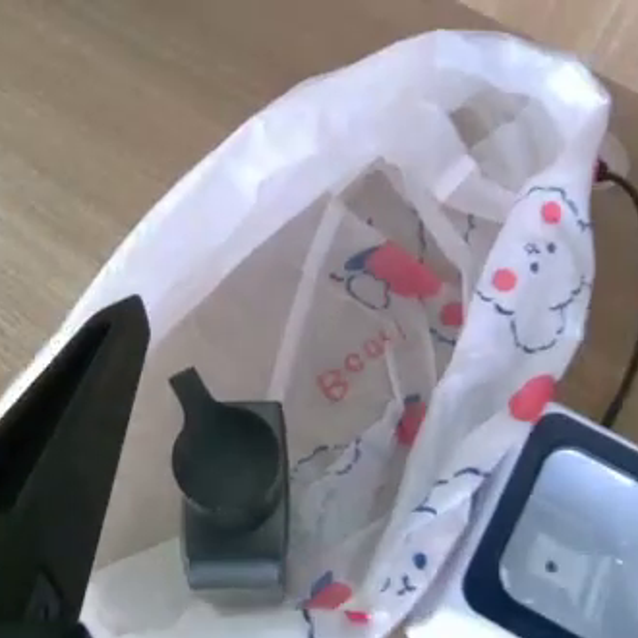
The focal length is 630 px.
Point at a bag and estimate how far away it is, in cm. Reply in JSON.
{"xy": [354, 267], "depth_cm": 35.9}
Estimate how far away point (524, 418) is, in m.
0.257
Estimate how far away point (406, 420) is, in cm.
31.1
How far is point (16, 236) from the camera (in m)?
0.361
